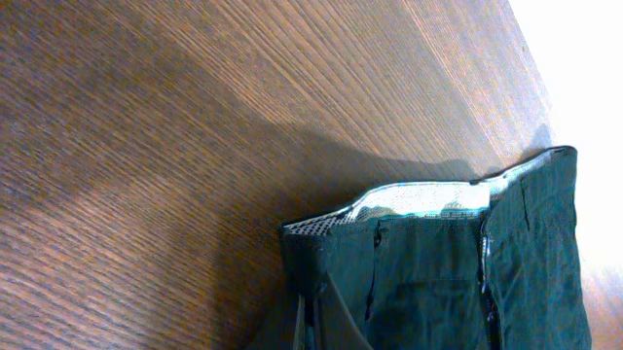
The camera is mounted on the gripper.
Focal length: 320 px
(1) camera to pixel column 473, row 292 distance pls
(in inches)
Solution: Close to 9.6 inches.
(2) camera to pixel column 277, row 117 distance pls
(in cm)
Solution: I'd say 14.9 centimeters.
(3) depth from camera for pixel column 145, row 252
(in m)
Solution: 0.114 meters.
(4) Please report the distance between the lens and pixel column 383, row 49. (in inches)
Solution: The depth is 7.7 inches.
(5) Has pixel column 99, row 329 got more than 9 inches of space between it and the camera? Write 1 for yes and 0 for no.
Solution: 0
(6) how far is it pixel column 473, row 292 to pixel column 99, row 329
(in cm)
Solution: Best guess: 24.4 centimeters.
